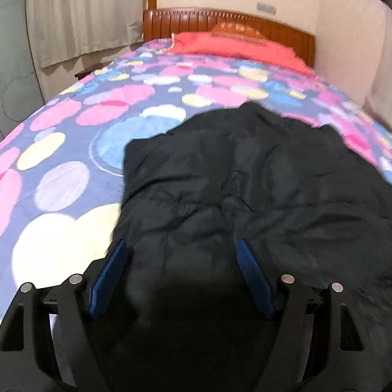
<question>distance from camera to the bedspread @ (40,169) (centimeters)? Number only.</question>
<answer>19.3</answer>
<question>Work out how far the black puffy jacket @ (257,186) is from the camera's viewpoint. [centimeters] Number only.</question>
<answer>16.6</answer>
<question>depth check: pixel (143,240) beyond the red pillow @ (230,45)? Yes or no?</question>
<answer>No</answer>
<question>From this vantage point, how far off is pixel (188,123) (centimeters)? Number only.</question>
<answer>22.1</answer>
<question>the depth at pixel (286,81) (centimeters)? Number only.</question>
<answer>57.5</answer>
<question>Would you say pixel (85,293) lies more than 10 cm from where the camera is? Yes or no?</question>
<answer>No</answer>
